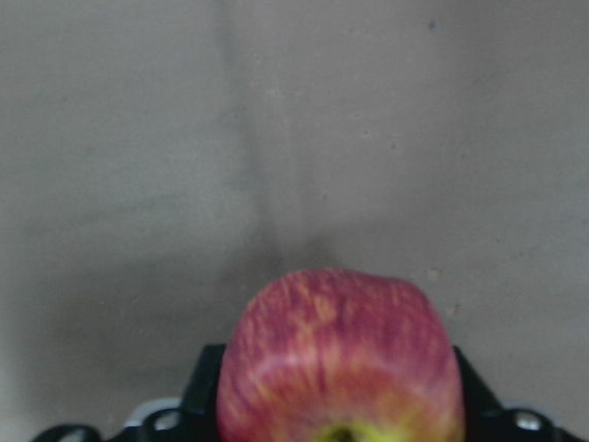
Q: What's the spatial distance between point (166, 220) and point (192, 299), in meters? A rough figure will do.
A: ~0.03 m
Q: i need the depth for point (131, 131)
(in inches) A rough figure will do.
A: ~6 in
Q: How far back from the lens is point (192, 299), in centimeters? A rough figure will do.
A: ~16 cm
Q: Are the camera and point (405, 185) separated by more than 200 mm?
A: no
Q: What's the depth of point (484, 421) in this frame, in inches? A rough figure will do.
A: ~4 in
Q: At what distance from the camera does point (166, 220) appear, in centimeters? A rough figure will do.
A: ~15 cm
